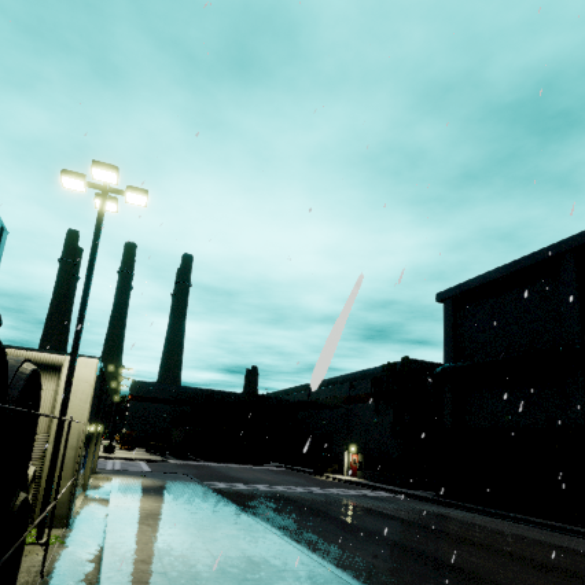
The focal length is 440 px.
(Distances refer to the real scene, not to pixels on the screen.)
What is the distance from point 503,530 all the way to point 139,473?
22.2 meters

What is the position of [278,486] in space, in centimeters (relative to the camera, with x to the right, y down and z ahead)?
(-106, 1412, 3019)

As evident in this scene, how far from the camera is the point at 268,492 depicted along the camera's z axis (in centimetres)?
2630

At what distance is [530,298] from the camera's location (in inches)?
1137

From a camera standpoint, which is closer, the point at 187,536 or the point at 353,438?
the point at 187,536

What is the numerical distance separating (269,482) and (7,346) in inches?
985

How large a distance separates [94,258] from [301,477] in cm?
3518

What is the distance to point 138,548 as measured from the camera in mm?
9922

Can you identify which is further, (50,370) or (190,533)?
(50,370)

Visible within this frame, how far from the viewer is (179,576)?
821 centimetres

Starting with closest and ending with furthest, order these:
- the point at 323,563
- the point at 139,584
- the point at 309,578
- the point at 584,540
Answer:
1. the point at 139,584
2. the point at 309,578
3. the point at 323,563
4. the point at 584,540

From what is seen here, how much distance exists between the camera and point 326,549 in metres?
12.7

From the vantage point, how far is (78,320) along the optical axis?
11956 mm

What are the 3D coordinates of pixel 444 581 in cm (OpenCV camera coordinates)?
(383, 735, 1050)

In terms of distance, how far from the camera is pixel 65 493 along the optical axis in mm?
12057

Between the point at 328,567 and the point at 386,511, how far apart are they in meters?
14.3

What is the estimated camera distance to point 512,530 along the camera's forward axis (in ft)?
64.7

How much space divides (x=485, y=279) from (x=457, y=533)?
19.0 m

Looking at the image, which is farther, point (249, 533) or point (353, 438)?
point (353, 438)

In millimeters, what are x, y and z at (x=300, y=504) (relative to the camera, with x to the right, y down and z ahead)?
(385, 11267, 22034)

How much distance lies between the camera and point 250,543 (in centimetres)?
1154

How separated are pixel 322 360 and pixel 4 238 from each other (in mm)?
34027

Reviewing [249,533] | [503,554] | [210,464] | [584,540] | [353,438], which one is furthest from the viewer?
[210,464]
